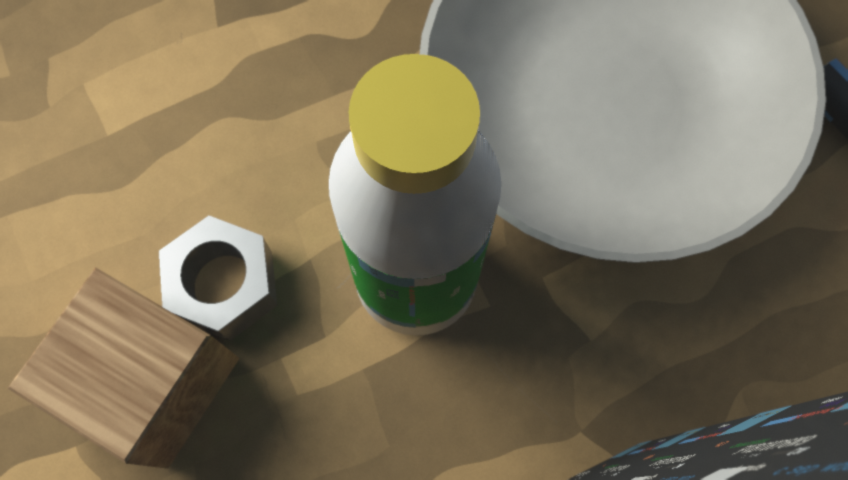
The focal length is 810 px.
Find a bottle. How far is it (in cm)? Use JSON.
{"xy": [415, 193], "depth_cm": 19.3}
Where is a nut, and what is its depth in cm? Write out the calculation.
Location: (208, 248)
Edges: (184, 233), (252, 323)
Apparent size = √((252 − 184)² + (323 − 233)²) = 113 px
Actual size ≈ 4.2 cm
Depth = focal length × actual size / apparent size = 810 × 4.2 / 113 = 30.1 cm
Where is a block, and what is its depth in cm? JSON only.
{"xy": [125, 372], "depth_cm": 26.2}
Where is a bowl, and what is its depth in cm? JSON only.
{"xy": [638, 115], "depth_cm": 33.8}
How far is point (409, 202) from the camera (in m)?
0.20
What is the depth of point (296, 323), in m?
0.32
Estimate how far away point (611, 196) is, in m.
0.33
